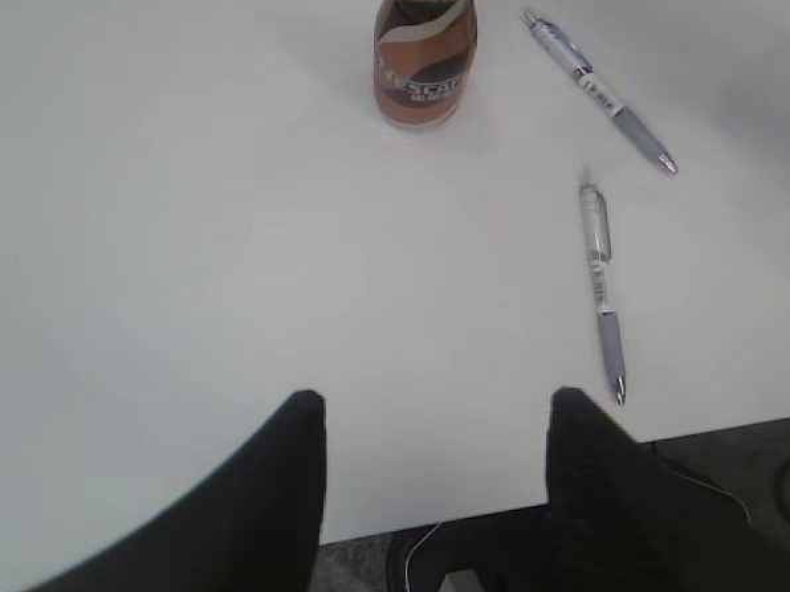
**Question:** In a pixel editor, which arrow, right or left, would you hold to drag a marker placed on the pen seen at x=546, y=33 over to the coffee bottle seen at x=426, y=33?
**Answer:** left

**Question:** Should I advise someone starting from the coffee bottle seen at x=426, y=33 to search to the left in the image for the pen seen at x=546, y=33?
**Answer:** no

